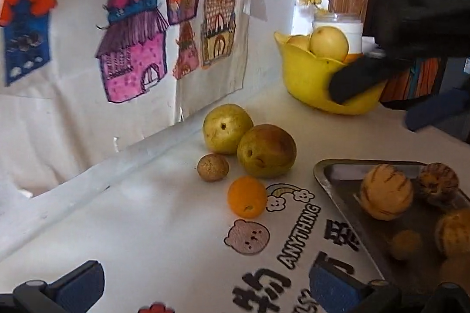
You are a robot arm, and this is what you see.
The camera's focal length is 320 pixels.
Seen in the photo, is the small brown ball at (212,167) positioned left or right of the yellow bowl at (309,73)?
Left
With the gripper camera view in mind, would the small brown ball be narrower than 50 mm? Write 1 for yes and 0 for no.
1
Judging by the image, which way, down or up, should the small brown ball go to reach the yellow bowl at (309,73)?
Up
